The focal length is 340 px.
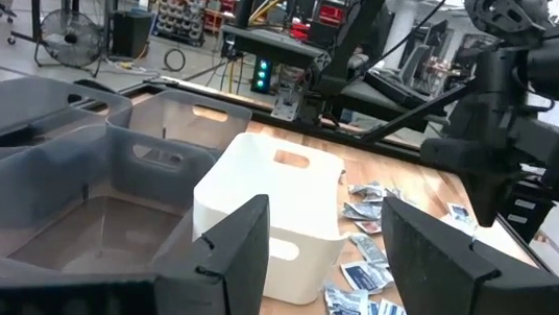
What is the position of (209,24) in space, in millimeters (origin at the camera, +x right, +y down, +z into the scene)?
(-889, -1689, 4301)

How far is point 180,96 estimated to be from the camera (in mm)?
562

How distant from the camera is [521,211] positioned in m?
0.769

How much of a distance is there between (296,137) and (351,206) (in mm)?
275

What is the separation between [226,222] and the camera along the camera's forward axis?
3.35 inches

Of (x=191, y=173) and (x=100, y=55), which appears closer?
(x=191, y=173)

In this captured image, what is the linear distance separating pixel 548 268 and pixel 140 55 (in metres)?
4.023

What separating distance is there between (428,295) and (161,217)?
15.33 inches

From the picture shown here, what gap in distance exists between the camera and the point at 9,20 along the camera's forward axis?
413.4 centimetres

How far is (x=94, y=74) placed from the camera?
11.131ft

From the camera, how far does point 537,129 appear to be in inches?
11.10

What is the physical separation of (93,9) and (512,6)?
440.4 centimetres

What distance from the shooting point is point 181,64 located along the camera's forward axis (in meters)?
3.904

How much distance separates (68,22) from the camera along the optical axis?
134.16 inches

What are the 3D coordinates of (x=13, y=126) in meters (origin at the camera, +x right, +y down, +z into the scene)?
(-0.358, -0.042, 0.469)

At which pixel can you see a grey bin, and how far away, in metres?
(88,159), 0.389 metres

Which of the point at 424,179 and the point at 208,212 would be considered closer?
the point at 208,212

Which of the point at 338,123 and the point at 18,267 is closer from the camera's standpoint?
the point at 18,267
